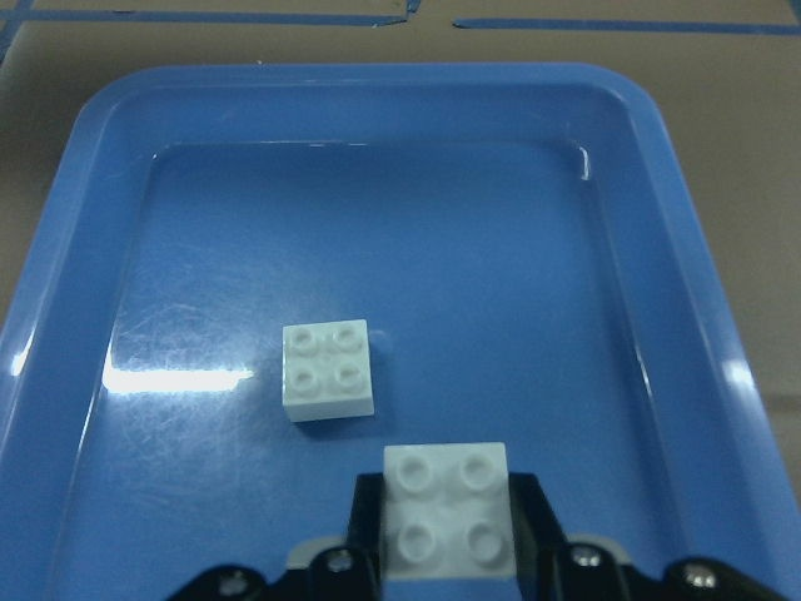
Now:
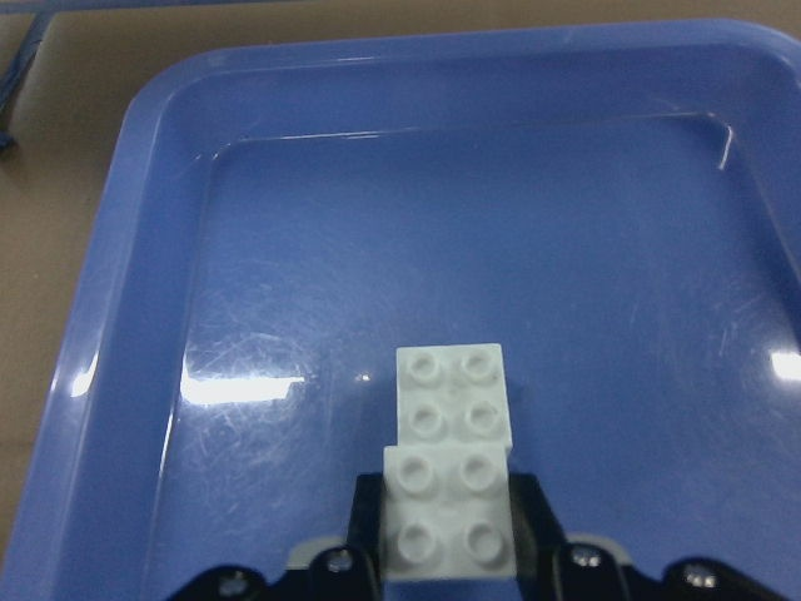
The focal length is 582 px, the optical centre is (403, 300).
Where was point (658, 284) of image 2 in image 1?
[509, 277]
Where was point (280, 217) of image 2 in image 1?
[207, 209]
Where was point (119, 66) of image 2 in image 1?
[78, 73]
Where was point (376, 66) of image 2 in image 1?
[292, 88]
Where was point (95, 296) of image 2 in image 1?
[41, 266]
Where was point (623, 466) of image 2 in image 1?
[460, 416]
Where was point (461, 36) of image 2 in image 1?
[365, 66]
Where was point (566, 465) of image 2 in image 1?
[416, 414]
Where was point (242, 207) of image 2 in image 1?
[174, 200]
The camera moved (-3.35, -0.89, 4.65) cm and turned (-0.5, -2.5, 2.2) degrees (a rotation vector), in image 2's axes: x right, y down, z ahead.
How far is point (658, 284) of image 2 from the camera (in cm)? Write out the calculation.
Same point in image 1: (509, 277)
Lens distortion: small
Without the rotation = (509, 277) rotated by (0.5, 2.5, -2.2) degrees = (534, 267)
Parallax in x = 534 - 658 = -124 px
Pixels from centre = 534 - 403 = 131 px
Depth = (focal length × move right - pixels from centre × move ahead) / parallax = (582 × (-3.35) - 131 × 4.65) / (-124) = (-1949.7 - 609.15) / (-124) = -2558.85 / (-124) = 20.6 cm
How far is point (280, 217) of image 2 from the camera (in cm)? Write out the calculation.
Same point in image 1: (207, 209)
Lens distortion: small
Without the rotation = (207, 209) rotated by (0.5, 2.5, -2.2) degrees = (231, 212)
Parallax in x = 231 - 280 = -49 px
Pixels from centre = 231 - 403 = -172 px
Depth = (focal length × move right - pixels from centre × move ahead) / parallax = (582 × (-3.35) - (-172) × 4.65) / (-49) = (-1949.7 - (-799.8)) / (-49) = -1149.9 / (-49) = 23.5 cm
